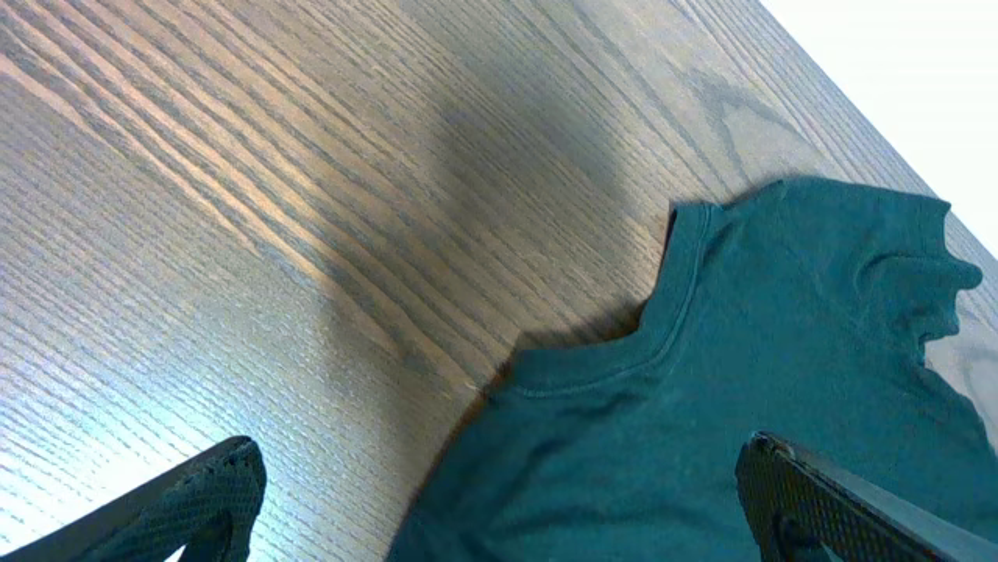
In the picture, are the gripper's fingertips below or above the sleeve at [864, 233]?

below

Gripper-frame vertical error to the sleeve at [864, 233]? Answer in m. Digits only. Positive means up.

-0.057

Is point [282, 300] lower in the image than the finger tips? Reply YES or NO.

NO

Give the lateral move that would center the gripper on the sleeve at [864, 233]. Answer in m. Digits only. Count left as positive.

-0.263

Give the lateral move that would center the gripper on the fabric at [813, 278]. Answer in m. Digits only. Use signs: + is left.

-0.210

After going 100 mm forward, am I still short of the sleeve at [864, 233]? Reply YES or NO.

YES

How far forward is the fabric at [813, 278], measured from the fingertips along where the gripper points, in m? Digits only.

0.237

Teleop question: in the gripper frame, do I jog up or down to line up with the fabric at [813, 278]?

down

